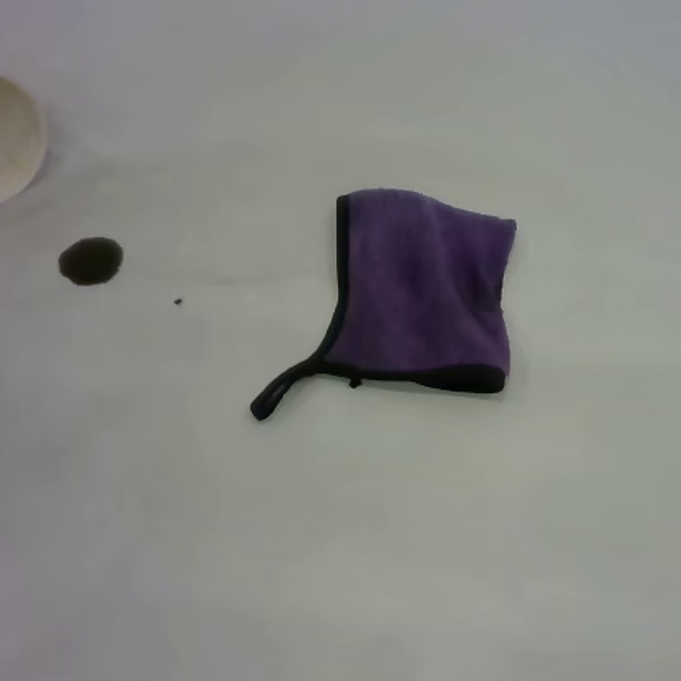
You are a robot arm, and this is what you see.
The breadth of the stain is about 4 cm.
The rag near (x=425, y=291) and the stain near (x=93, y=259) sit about 20 cm from each other.
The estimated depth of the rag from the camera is 57 cm.
